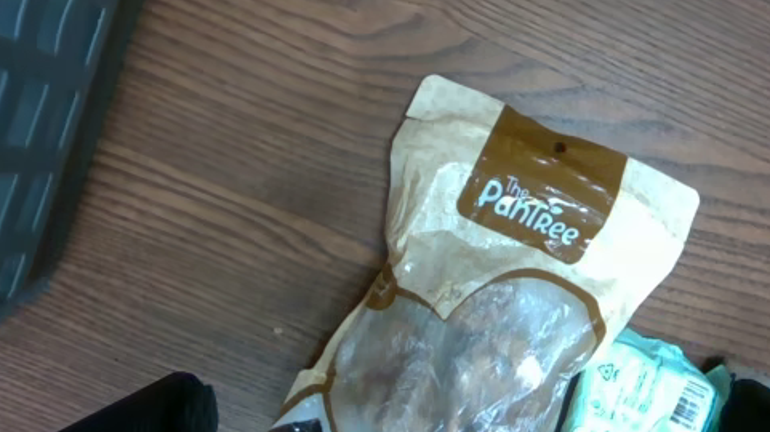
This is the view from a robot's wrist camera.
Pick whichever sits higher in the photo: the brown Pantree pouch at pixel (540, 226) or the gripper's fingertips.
In the photo, the brown Pantree pouch at pixel (540, 226) appears higher than the gripper's fingertips.
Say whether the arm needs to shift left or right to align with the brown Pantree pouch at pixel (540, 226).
It's right for the brown Pantree pouch at pixel (540, 226).
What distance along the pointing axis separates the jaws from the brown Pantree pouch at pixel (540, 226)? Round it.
Roughly 0.15 meters ahead of the tips.
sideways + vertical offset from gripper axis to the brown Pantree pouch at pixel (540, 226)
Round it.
The alignment correction needed for the brown Pantree pouch at pixel (540, 226) in the gripper frame is 0.04 meters right and 0.04 meters down.
